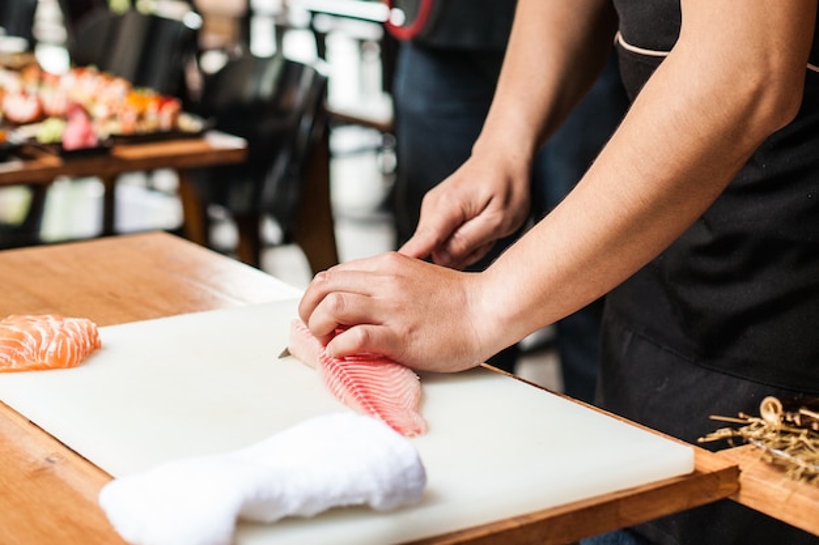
I need to know which is nearer the camera, the point at (x=370, y=335) or the point at (x=534, y=98). Closer: the point at (x=370, y=335)
Next, the distance between the raw fish fillet located at (x=365, y=382) and the point at (x=817, y=280). 0.49 m
Please report the distance between the lens and the raw fish fillet located at (x=365, y=382). It's about 1.74 m away.
Depth estimate for the point at (x=327, y=344), please. 1.80 m, roughly.
What is the depth value of the point at (x=817, y=280)? The point at (x=817, y=280) sits about 1.93 m away.
The point at (x=534, y=98) is how far from the point at (x=327, y=344)? 0.49 m or so.
